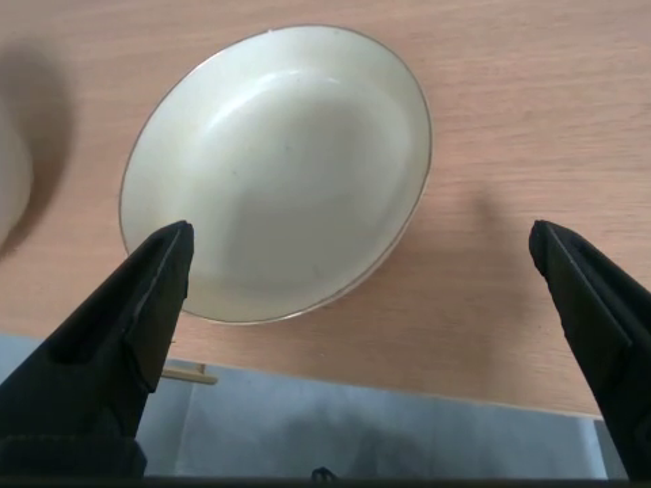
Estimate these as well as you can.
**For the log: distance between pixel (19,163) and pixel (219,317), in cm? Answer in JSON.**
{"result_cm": 14.8}

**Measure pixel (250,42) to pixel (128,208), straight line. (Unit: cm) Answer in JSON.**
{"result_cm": 10.0}

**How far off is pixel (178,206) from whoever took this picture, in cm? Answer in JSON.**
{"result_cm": 21.8}

